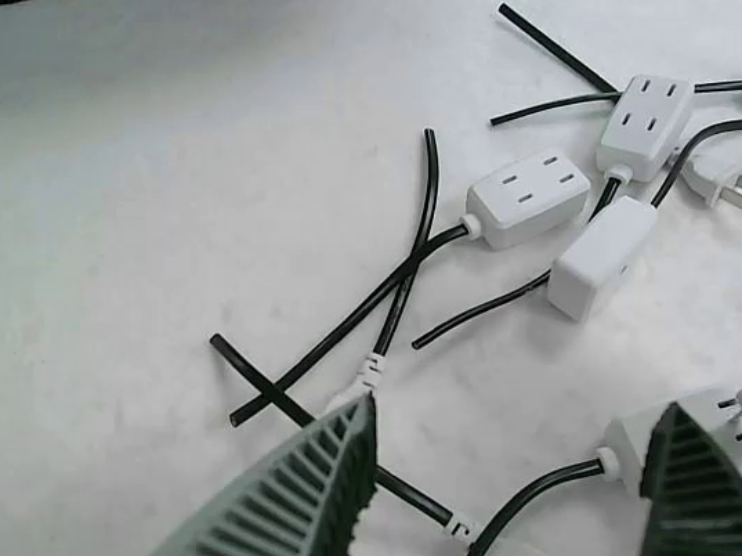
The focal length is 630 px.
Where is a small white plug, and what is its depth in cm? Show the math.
Location: (713, 177)
Endpoints: (722, 200), (732, 161)
Size in pixels = √((732 - 722)² + (200 - 161)²) = 40 px
Real size ≈ 1.7 cm
Distance from the camera = focal length · real size / size in pixels = 630 · 1.7 / 40 = 26.8 cm
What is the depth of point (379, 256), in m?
0.254
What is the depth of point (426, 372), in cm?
22.2
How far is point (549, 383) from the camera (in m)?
0.219
